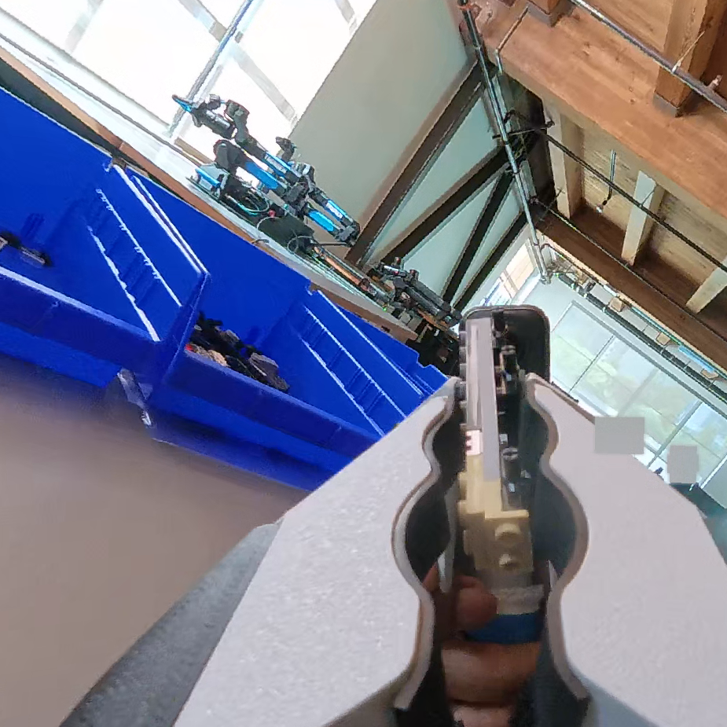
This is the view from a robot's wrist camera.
**Question:** Is the surface at (163, 119) farther from the camera than the surface at (337, 578)? True or false?
**Answer:** True.

**Question:** distance the surface at (398, 266) and the surface at (337, 578)
Report lengths in m.
**Answer:** Best guess: 4.68 m.

**Question:** What is the distance between the camera and the surface at (721, 638)? Report lengths in m.
**Answer:** Roughly 0.06 m from the viewpoint.

**Question:** Is the surface at (398, 266) nearer than 1.9 m to the camera or not? True or false?
**Answer:** False.

**Question:** what depth is the surface at (427, 484) at
Report lengths in m.
**Answer:** Around 0.10 m.

**Question:** Could you tell me how far apart the surface at (721, 638) and the surface at (427, 484) really are? Report lengths in m.
**Answer:** Approximately 0.05 m.

